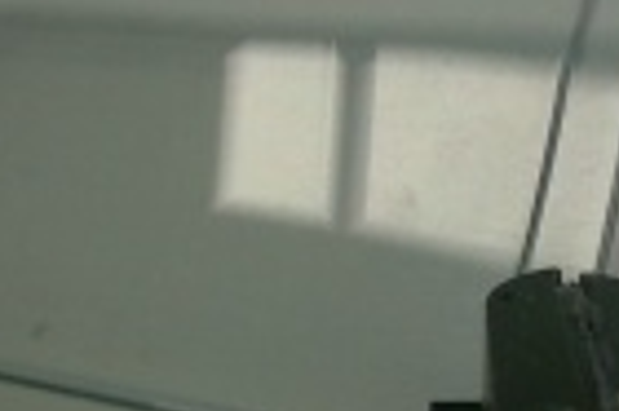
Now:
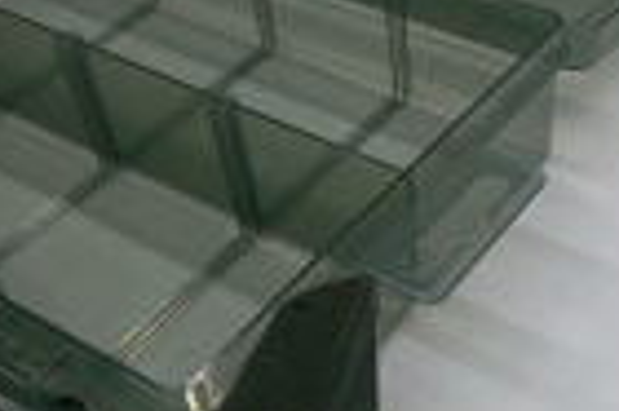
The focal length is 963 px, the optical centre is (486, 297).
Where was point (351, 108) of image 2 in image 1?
out of view
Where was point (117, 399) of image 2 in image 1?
out of view
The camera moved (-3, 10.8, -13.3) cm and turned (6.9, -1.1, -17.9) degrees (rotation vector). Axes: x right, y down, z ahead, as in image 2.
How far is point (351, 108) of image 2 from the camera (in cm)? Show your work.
Same point in image 1: out of view, so can't triangulate
Depth by eye ~ 26.7 cm
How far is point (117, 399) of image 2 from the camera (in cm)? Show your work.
Same point in image 1: out of view, so can't triangulate
Depth by eye ~ 16.1 cm
